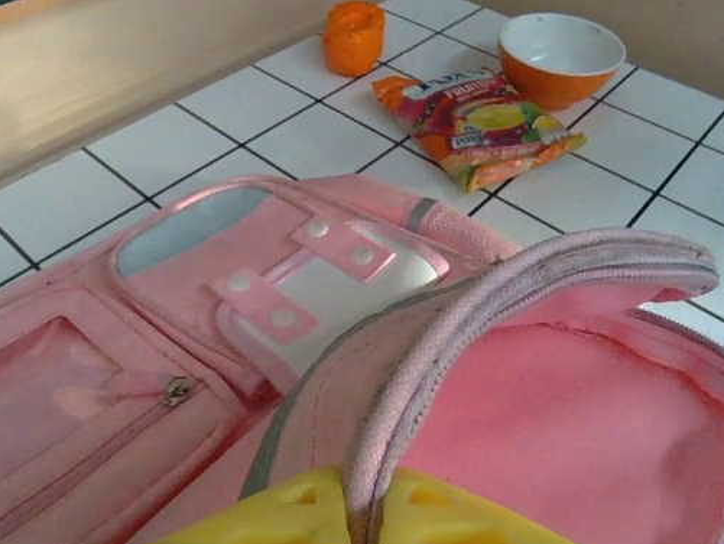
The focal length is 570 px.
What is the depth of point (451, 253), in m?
0.316
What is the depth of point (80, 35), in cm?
48.7
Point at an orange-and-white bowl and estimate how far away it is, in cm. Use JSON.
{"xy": [559, 57], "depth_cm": 57.8}
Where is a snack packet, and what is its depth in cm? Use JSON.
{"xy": [468, 117], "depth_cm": 48.8}
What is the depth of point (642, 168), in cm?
50.4
